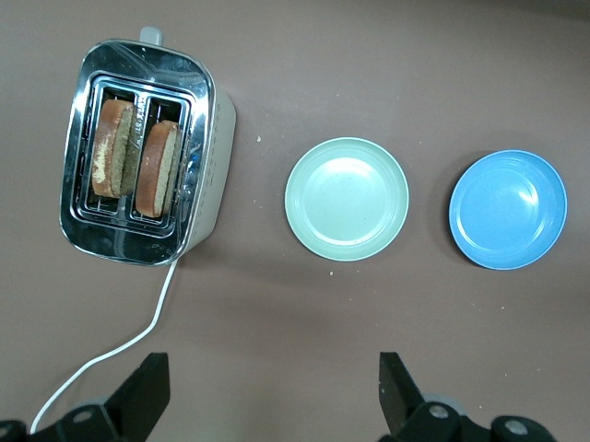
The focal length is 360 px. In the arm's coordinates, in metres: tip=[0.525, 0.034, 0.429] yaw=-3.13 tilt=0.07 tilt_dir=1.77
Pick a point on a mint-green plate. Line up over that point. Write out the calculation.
Mint-green plate: at (347, 195)
Going straight down, the gripper lands at: (288, 222)
Gap right in the image ~ 0.096 m
Gap up in the image ~ 0.041 m
Image right, in the arm's axes = (cos(yaw), sin(yaw)) = (cos(-3.13), sin(-3.13)) = (-1.000, -0.012)
Image up, in the arm's axes = (-sin(yaw), cos(yaw)) = (0.012, -1.000)
Move = gap right * image right + gap up * image up = 0.096 * (-1.000, -0.012) + 0.041 * (0.012, -1.000) = (-0.096, -0.042) m
New position = tip + move = (0.525, 0.034) + (-0.096, -0.042) = (0.429, -0.008) m
Length of the move = sqrt((-0.096)**2 + (-0.042)**2) = 0.105 m
Lined up before moving (within 0.02 m)? 0.105 >= 0.02, so no
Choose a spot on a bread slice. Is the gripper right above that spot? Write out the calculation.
Bread slice: at (159, 151)
Going straight down, the gripper lands at: (288, 222)
Gap right in the image ~ -0.126 m
Gap up in the image ~ 0.105 m
Image right, in the arm's axes = (cos(yaw), sin(yaw)) = (cos(-3.13), sin(-3.13)) = (-1.000, -0.012)
Image up, in the arm's axes = (-sin(yaw), cos(yaw)) = (0.012, -1.000)
Move = gap right * image right + gap up * image up = -0.126 * (-1.000, -0.012) + 0.105 * (0.012, -1.000) = (0.127, -0.103) m
New position = tip + move = (0.525, 0.034) + (0.127, -0.103) = (0.652, -0.069) m
Length of the move = sqrt(0.127**2 + (-0.103)**2) = 0.164 m
Lined up (within 0.02 m)? 0.164 >= 0.02, so no
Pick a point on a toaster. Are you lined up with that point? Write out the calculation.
Toaster: at (169, 87)
Going straight down, the gripper lands at: (288, 222)
Gap right in the image ~ -0.126 m
Gap up in the image ~ 0.177 m
Image right, in the arm's axes = (cos(yaw), sin(yaw)) = (cos(-3.13), sin(-3.13)) = (-1.000, -0.012)
Image up, in the arm's axes = (-sin(yaw), cos(yaw)) = (0.012, -1.000)
Move = gap right * image right + gap up * image up = -0.126 * (-1.000, -0.012) + 0.177 * (0.012, -1.000) = (0.128, -0.175) m
New position = tip + move = (0.525, 0.034) + (0.128, -0.175) = (0.653, -0.141) m
Length of the move = sqrt(0.128**2 + (-0.175)**2) = 0.217 m
Lined up (within 0.02 m)? 0.217 >= 0.02, so no
